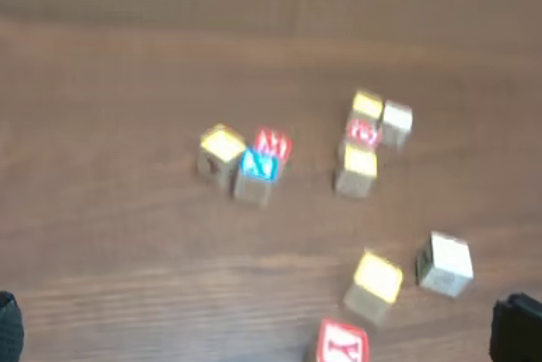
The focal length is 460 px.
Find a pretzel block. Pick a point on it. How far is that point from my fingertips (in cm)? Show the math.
Where the fingertips would meet: pixel (249, 318), depth ≈ 9.5 cm
Pretzel block: pixel (371, 295), depth ≈ 31.2 cm
Forward = object depth - fingertip depth = 31.2 - 9.5 = 21.7 cm
Right of the fingertips ≈ 8.2 cm
Down from the fingertips ≈ 6.1 cm
Total distance = sqrt(forward^2 + right^2 + down^2) = sqrt(21.7^2 + 8.2^2 + 6.1^2) = 24.0 cm
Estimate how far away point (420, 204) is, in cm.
43.6
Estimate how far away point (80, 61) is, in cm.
50.6
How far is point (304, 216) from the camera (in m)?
0.39
